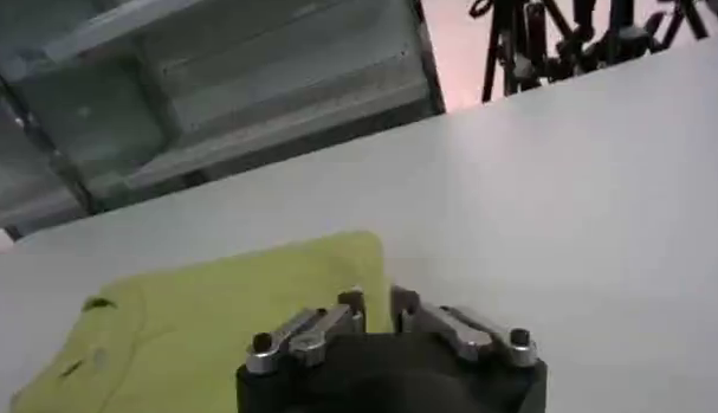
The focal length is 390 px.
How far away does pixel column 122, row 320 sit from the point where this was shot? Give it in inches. About 13.3 in.
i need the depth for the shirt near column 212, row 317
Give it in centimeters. Depth: 30.3 cm.
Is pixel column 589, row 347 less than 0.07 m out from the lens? no
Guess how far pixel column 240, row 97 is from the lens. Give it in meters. 1.363 m, roughly.
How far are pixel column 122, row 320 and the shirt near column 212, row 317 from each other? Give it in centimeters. About 9.8 cm, straight-line.
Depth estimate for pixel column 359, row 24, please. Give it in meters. I'd estimate 1.208 m.
